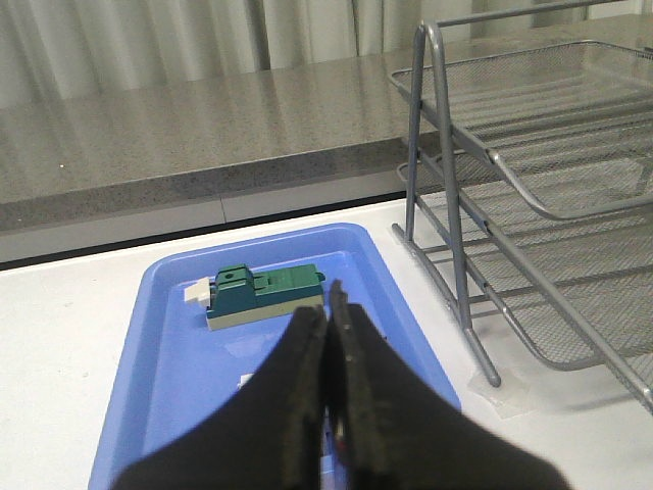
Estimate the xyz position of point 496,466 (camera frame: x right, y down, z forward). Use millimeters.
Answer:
(20, 29, 61)

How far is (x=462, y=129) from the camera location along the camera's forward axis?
0.39 metres

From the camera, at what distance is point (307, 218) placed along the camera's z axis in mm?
707

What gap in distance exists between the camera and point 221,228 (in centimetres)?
71.2

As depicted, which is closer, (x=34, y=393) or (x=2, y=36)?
(x=34, y=393)

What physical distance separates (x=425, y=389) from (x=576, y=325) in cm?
24.5

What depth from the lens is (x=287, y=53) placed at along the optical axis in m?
1.23

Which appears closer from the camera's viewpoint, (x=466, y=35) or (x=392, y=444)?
(x=392, y=444)

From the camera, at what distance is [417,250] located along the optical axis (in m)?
0.57

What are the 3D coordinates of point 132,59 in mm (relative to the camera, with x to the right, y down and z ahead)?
(-458, -381, 1184)

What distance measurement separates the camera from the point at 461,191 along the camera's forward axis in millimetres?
417

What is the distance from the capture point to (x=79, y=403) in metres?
0.45

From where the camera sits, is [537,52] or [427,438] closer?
[427,438]

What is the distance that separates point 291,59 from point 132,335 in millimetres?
922

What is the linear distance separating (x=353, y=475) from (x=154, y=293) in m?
0.52

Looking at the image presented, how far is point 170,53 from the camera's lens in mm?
1206

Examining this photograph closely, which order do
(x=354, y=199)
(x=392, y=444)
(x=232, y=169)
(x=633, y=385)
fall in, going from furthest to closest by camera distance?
(x=354, y=199) → (x=232, y=169) → (x=633, y=385) → (x=392, y=444)

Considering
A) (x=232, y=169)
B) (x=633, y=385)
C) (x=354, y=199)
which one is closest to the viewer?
(x=633, y=385)

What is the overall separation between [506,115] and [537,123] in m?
0.05

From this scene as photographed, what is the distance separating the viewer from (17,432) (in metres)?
0.43

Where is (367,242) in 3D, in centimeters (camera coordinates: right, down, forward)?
(4.7, 2.3, 57.4)

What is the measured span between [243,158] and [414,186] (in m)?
0.25

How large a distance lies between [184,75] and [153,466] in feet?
4.17
